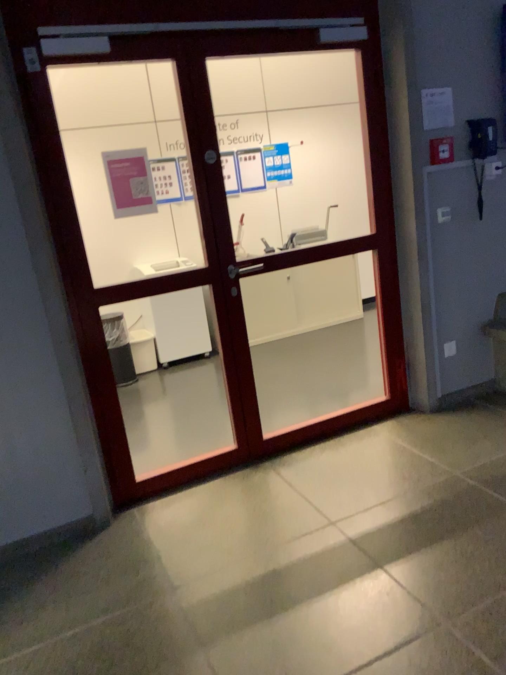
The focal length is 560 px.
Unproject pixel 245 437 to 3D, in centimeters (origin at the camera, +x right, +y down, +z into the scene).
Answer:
(-4, 58, 299)

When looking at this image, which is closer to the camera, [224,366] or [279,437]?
[224,366]

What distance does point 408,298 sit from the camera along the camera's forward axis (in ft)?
10.5

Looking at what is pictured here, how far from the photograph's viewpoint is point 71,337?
2471 mm

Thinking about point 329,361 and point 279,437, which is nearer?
point 279,437

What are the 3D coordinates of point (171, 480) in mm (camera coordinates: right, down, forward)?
(-417, 776, 2887)

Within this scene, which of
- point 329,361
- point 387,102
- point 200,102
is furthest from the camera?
point 329,361

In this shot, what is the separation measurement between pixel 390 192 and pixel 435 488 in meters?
1.58

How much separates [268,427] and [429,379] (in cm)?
101

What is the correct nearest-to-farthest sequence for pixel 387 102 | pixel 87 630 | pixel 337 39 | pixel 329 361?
1. pixel 87 630
2. pixel 337 39
3. pixel 387 102
4. pixel 329 361

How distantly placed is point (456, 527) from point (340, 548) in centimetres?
48

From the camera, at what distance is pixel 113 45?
2.42 metres

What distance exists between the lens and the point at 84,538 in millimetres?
2564

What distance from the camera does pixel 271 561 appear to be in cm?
223

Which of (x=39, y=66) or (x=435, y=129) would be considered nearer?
(x=39, y=66)

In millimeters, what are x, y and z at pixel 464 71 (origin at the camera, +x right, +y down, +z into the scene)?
(1173, -1431, 3082)

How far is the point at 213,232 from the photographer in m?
2.78

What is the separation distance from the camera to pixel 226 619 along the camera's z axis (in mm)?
1955

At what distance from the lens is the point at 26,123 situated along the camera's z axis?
7.46 ft

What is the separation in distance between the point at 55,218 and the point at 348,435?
1.96 metres

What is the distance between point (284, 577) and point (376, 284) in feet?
5.80

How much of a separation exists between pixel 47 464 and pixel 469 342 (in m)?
2.50

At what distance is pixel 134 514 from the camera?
271 cm
